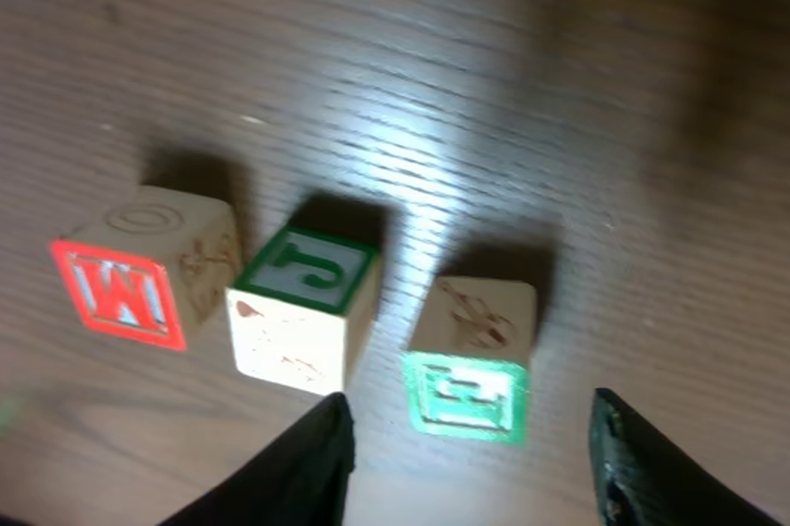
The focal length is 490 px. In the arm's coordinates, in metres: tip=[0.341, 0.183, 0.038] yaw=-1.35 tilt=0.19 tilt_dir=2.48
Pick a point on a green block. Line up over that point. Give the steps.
Green block: pixel (468, 391)
Spot straight below the gripper: (476, 351)
Gap right in the picture ≈ -0.001 m
Gap up in the picture ≈ -0.010 m
Picture right, in the arm's axes = (cos(yaw), sin(yaw)) = (cos(-1.35), sin(-1.35)) = (0.219, -0.976)
Picture up, in the arm's axes = (-sin(yaw), cos(yaw)) = (0.976, 0.219)
Move = gap right × picture right + gap up × picture up = -0.001 × (0.219, -0.976) + (-0.010) × (0.976, 0.219) = (-0.010, -0.001) m
New position = tip + move = (0.341, 0.183) + (-0.010, -0.001) = (0.331, 0.182) m
Distance to move = √((-0.010)² + (-0.001)²) = 0.010 m
Already lined up (within 0.02 m)? 0.010 < 0.02, so yes
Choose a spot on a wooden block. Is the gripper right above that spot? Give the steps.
Wooden block: pixel (305, 294)
Spot straight below the gripper: (476, 351)
Gap right in the picture ≈ -0.042 m
Gap up in the picture ≈ 0.010 m
Picture right, in the arm's axes = (cos(yaw), sin(yaw)) = (cos(-1.35), sin(-1.35)) = (0.219, -0.976)
Picture up, in the arm's axes = (-sin(yaw), cos(yaw)) = (0.976, 0.219)
Move = gap right × picture right + gap up × picture up = -0.042 × (0.219, -0.976) + 0.010 × (0.976, 0.219) = (0.001, 0.043) m
New position = tip + move = (0.341, 0.183) + (0.001, 0.043) = (0.342, 0.226) m
Distance to move = √(0.001² + 0.043²) = 0.043 m
Lined up (within 0.02 m)? 0.043 ≥ 0.02, so no
